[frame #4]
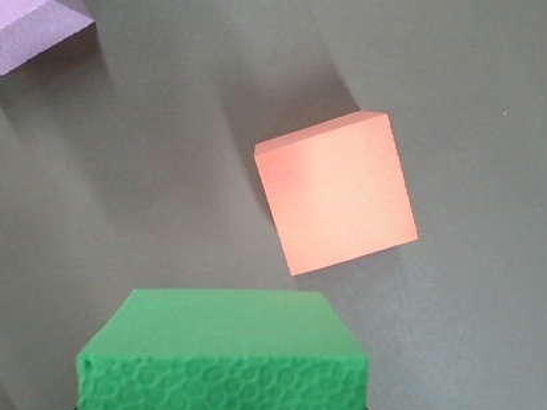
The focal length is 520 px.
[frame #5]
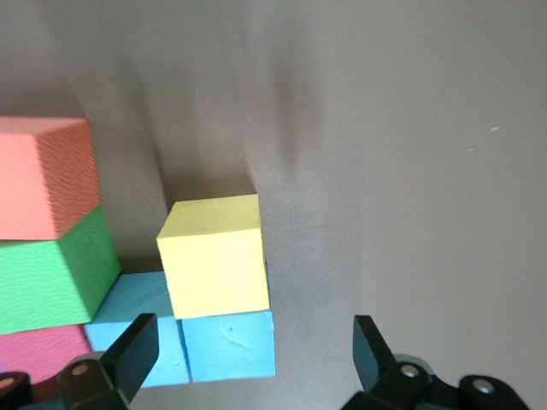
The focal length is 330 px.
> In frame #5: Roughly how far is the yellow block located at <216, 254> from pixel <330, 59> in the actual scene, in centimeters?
14.4
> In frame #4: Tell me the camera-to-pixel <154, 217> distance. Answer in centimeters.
29.4
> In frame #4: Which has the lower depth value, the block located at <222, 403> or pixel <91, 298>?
block located at <222, 403>
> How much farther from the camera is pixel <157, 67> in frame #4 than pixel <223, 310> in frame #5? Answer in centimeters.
7.8
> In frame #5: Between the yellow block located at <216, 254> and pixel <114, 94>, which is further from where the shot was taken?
pixel <114, 94>
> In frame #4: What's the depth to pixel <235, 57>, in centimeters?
27.8
